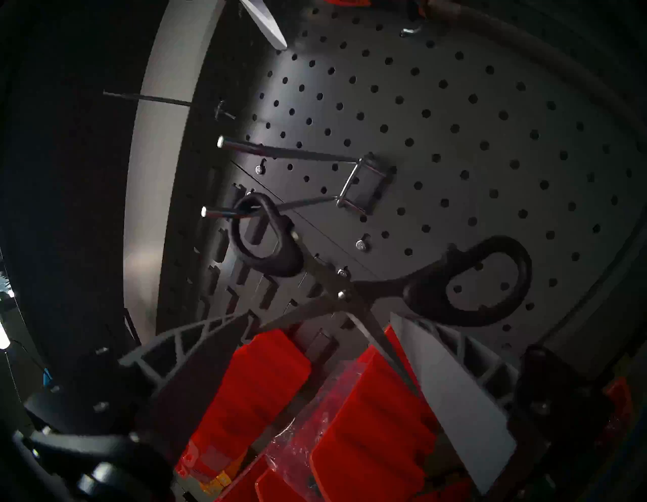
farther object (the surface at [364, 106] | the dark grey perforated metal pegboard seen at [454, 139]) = The surface at [364, 106].
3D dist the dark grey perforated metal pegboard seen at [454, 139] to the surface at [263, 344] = 10.8 inches.
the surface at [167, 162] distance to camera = 23.6 inches.
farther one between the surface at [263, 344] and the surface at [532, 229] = The surface at [263, 344].
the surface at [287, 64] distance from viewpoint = 9.3 inches.
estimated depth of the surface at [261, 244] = 12.2 inches.
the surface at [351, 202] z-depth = 8.9 inches.
